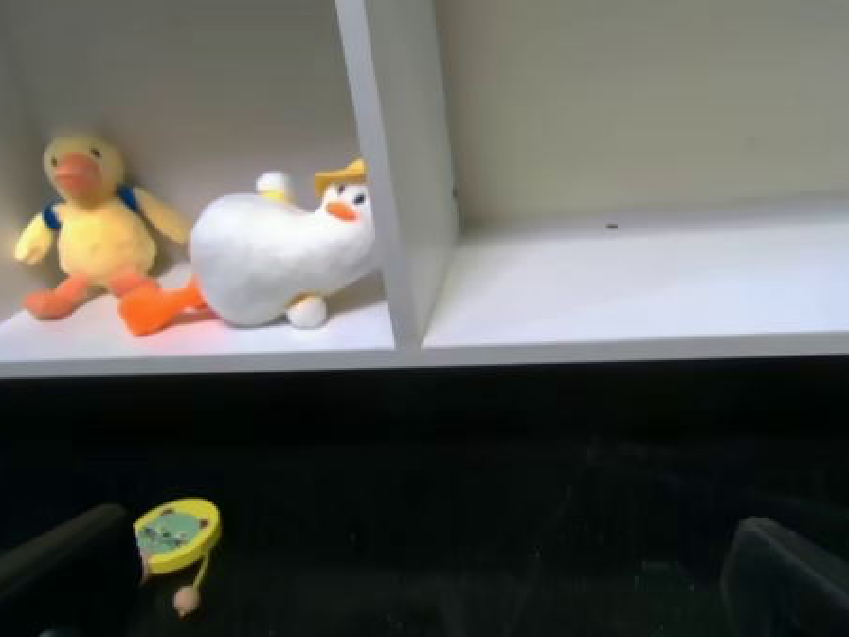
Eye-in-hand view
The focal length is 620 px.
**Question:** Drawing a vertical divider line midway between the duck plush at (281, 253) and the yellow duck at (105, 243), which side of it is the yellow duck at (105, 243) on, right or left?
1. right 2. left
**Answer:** 2

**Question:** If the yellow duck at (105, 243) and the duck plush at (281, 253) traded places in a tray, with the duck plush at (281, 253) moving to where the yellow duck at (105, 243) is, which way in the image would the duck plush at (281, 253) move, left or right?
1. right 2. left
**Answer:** 2

